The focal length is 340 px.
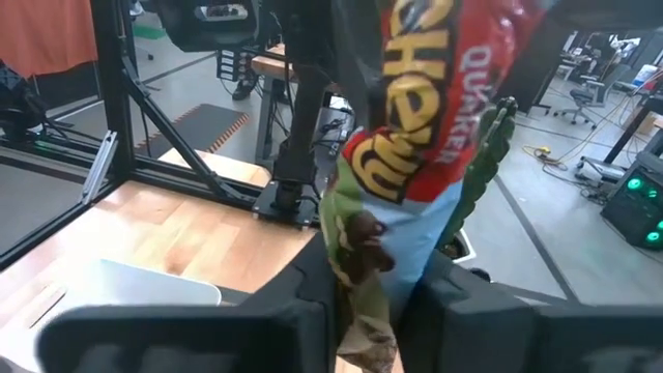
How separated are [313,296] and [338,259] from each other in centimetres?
1.2

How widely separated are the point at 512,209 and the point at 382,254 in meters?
3.051

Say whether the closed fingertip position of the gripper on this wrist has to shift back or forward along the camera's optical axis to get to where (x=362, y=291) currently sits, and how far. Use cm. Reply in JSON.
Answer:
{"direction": "back", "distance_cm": 3.6}

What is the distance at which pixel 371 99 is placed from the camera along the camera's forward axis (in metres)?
0.062

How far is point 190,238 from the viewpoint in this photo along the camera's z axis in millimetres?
624

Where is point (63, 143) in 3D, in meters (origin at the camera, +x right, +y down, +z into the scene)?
(-0.613, -0.099, 0.768)

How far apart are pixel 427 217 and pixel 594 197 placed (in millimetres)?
4083

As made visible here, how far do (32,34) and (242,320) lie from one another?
2.883 m

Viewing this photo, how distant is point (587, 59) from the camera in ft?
14.782

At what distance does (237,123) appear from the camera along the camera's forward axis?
9.811ft

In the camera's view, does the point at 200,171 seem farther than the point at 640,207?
No

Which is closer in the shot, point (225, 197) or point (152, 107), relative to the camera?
point (152, 107)

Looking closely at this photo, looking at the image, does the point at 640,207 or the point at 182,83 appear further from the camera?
the point at 182,83

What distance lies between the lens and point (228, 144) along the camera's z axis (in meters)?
2.635

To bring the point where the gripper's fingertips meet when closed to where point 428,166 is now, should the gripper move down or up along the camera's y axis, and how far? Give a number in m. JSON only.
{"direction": "up", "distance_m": 0.022}

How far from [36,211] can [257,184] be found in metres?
0.418

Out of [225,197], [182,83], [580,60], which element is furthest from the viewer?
[580,60]

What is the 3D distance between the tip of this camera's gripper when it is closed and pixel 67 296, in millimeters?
489

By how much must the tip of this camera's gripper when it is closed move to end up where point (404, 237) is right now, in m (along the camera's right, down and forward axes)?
(0.004, -0.008, -0.042)

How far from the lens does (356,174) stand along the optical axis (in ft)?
0.213

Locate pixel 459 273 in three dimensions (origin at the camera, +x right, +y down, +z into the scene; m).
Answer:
(0.027, 0.018, 0.071)

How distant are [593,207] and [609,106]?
215.1cm

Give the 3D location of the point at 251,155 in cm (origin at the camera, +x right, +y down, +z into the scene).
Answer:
(-60.1, -23.1, 255.4)

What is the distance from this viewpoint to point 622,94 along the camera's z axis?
4.271m

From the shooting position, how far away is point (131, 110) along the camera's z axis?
0.670m

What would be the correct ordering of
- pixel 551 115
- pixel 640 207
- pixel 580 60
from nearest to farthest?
pixel 640 207 < pixel 580 60 < pixel 551 115

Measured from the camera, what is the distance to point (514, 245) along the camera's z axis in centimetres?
232.3
